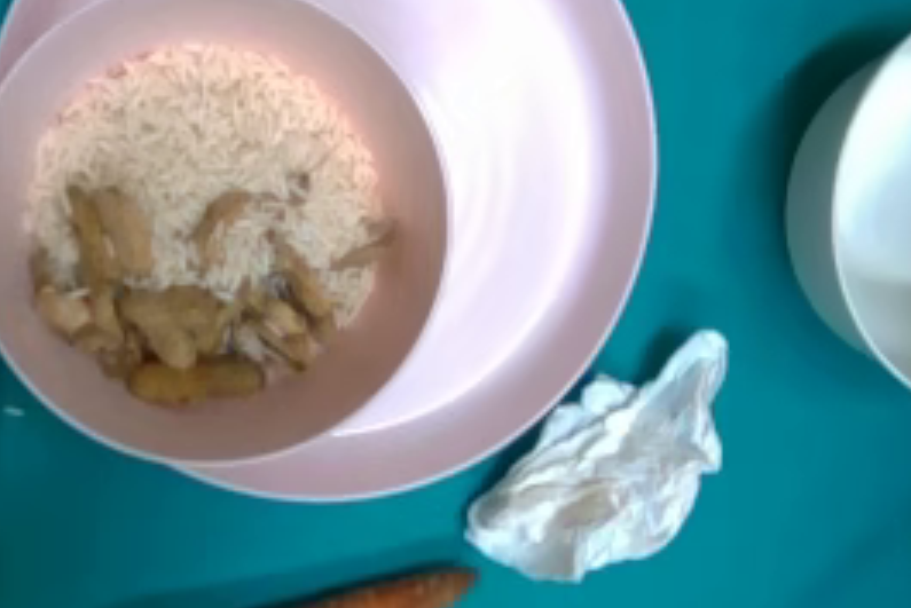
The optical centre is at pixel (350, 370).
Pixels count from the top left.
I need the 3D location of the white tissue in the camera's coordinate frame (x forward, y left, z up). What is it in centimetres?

(33.0, -7.2, -3.9)

